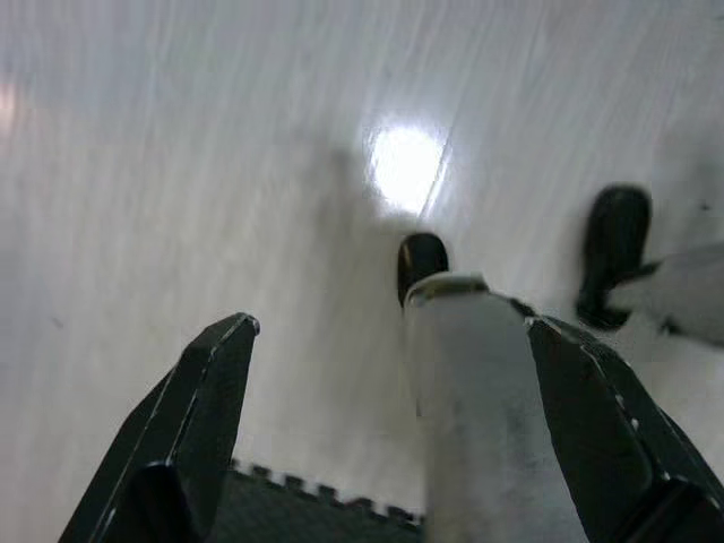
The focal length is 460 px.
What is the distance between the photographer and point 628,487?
0.071 meters

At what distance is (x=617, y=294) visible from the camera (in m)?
0.521

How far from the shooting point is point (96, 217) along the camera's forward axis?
1.873 feet

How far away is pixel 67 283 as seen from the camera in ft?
1.923

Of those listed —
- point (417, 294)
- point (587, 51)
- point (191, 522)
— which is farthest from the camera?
point (587, 51)

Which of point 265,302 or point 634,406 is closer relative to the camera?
point 634,406

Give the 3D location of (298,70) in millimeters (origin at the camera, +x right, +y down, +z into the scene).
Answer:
(-80, -234, 544)

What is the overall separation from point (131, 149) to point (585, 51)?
54.9cm

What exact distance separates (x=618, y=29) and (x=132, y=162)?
0.590 metres

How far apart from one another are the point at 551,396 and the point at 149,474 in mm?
79

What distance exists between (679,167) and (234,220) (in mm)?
540

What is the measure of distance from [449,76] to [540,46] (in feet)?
0.353

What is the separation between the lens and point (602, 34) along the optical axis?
0.526m

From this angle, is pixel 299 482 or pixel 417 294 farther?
pixel 299 482

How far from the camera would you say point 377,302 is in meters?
0.594

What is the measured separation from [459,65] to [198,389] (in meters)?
0.546

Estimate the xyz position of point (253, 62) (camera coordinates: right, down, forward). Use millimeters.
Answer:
(-132, -243, 541)

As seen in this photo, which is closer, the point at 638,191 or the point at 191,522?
the point at 191,522

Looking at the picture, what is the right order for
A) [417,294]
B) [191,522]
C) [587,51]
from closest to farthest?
[191,522], [417,294], [587,51]

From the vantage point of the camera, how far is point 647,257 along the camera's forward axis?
574mm

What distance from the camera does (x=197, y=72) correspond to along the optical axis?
0.544 m

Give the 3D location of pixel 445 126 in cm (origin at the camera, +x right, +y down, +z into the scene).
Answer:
(9.4, -17.1, 55.2)

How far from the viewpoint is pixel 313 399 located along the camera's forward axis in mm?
614
